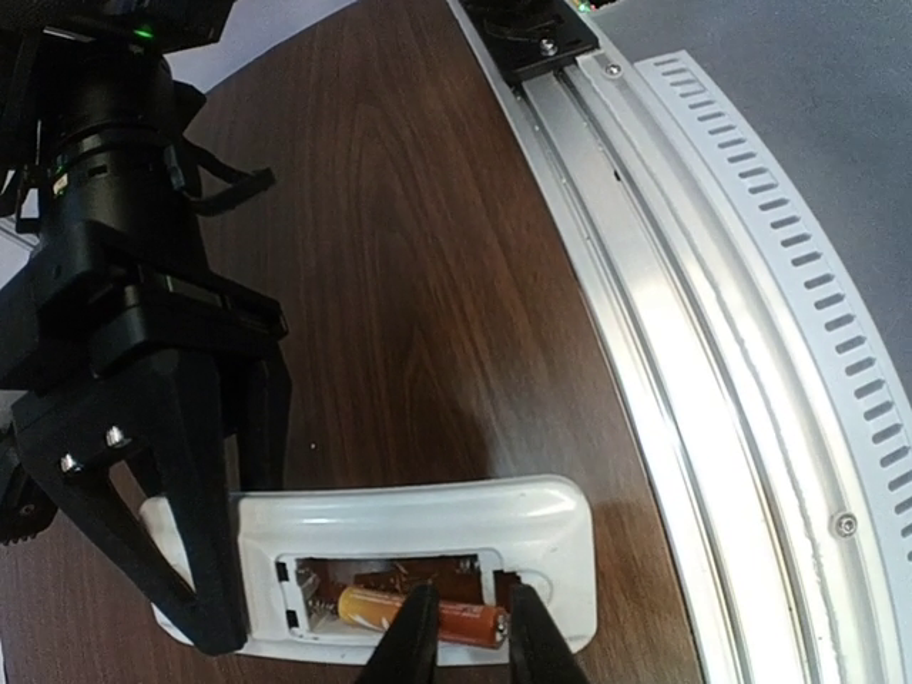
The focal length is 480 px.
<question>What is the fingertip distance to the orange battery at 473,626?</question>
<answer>Something like 5 millimeters.</answer>
